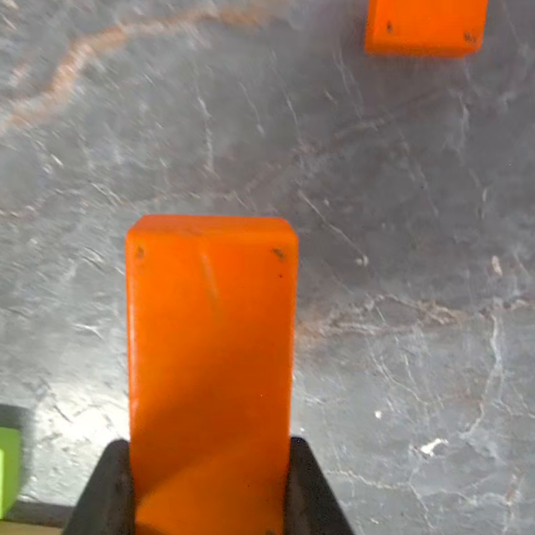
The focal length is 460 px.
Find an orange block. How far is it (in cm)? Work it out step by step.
Pixel: (210, 269)
Opposite edges: (130, 427), (288, 427)
Apparent span = 288 - 130 = 158 px
Actual span ≈ 2.7 cm
Distance from the camera = focal length · actual span / apparent span = 460 · 2.7 / 158 = 7.9 cm
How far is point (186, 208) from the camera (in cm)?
15.7
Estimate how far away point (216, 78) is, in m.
0.152
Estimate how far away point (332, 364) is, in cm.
15.7
